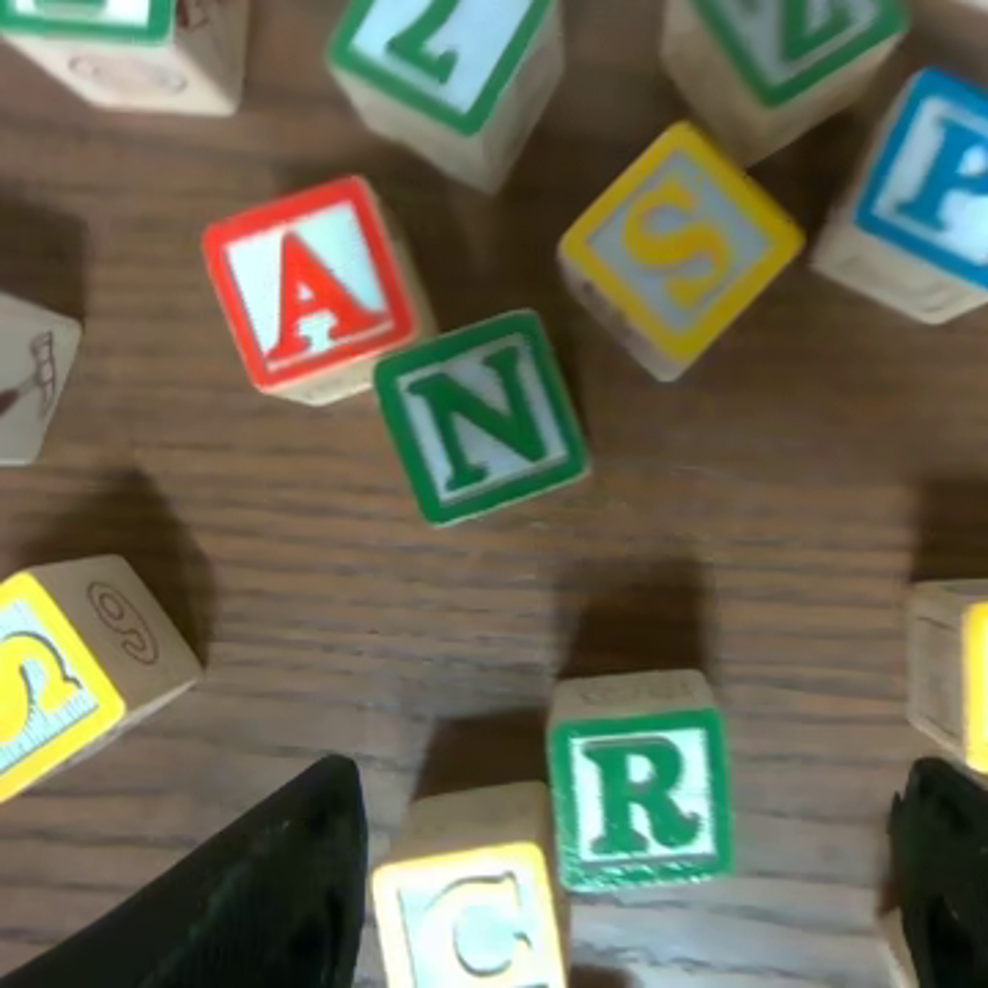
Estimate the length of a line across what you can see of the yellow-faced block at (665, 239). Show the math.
Physical span ≈ 3.0 cm
Edge pixels: (612, 186), (740, 314)
Apparent span = √((740 − 612)² + (314 − 186)²) = 181 px
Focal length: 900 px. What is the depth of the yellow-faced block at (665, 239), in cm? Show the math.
Depth = focal length × physical span ÷ apparent span = 900 × 3.0 ÷ 181 = 14.9 cm
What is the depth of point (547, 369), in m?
0.146
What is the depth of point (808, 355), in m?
0.177
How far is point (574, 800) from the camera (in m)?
0.147
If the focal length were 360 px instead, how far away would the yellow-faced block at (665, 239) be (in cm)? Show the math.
Depth = focal length × physical span ÷ apparent span = 360 × 3.0 ÷ 181 = 6.0 cm
